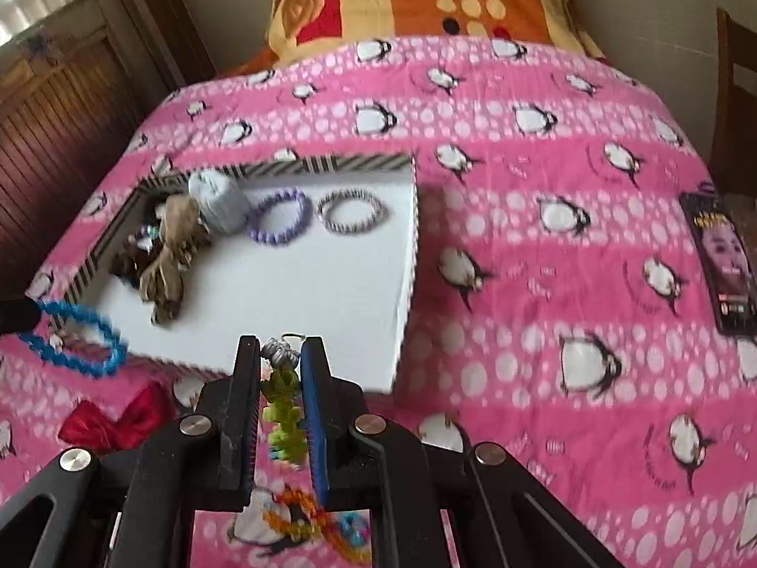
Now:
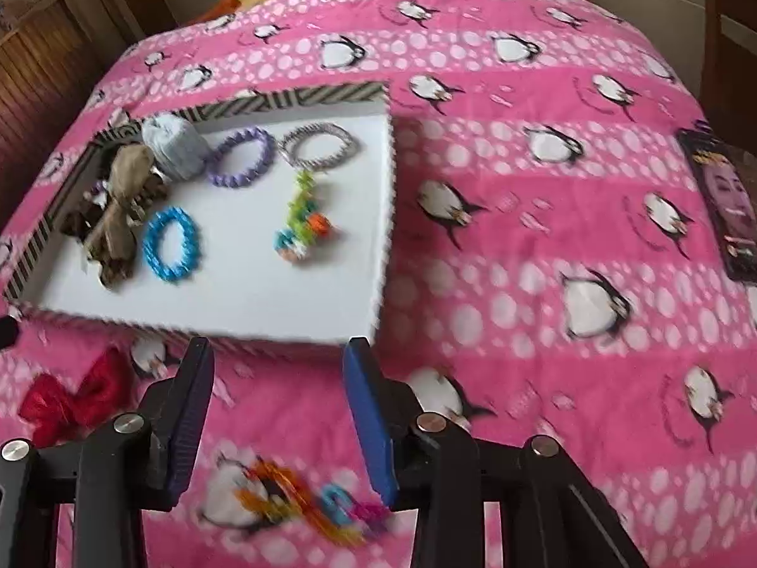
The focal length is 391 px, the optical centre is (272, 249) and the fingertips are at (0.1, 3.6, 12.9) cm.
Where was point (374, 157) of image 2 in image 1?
[401, 223]
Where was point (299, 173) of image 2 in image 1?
[332, 236]
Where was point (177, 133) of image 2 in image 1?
[223, 191]
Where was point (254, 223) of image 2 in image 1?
[291, 279]
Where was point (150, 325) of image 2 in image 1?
[196, 366]
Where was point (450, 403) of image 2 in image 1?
[455, 446]
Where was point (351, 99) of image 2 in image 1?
[382, 169]
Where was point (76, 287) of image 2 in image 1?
[121, 324]
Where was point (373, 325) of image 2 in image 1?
[393, 377]
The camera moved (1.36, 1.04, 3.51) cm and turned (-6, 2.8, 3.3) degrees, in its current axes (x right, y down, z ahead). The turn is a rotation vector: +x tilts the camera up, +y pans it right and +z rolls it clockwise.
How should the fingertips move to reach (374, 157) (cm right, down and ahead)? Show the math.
Same point in image 1: (401, 223)
Lens distortion: too large to triangulate
Estimated depth ≈ 29.5 cm
Right of the camera ≈ 8.1 cm
Down from the camera ≈ -7.3 cm
Offset = (right, down, depth) − fingertips = (8.1, -7.3, 29.5) − (0.1, 3.6, 12.9) = (8.0, -10.9, 16.6) cm
If I closed now, would that point be between the fingertips? no
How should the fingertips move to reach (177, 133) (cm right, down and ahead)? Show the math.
Same point in image 1: (223, 191)
Lens distortion: too large to triangulate
Estimated depth ≈ 32.1 cm
Right of the camera ≈ -8.2 cm
Down from the camera ≈ -10.0 cm
Offset = (right, down, depth) − fingertips = (-8.2, -10.0, 32.1) − (0.1, 3.6, 12.9) = (-8.3, -13.6, 19.2) cm
If I closed now, would that point be between the fingertips? no
